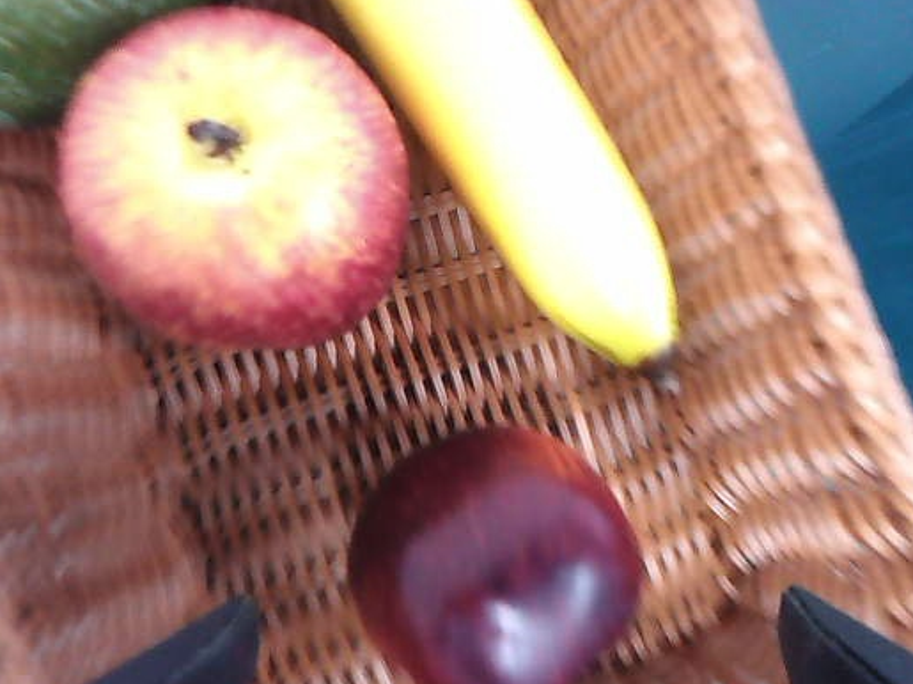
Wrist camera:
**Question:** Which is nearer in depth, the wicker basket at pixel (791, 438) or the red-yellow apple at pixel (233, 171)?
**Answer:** the red-yellow apple

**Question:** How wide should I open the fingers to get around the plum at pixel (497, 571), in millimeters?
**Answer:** approx. 60 mm

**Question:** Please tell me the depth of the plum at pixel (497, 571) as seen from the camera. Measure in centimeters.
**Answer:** approx. 15.3 cm

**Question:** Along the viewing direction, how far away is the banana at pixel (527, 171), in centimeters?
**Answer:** approx. 18.4 cm

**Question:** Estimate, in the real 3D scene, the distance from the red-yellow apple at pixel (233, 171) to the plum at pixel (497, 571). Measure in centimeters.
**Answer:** approx. 8.9 cm

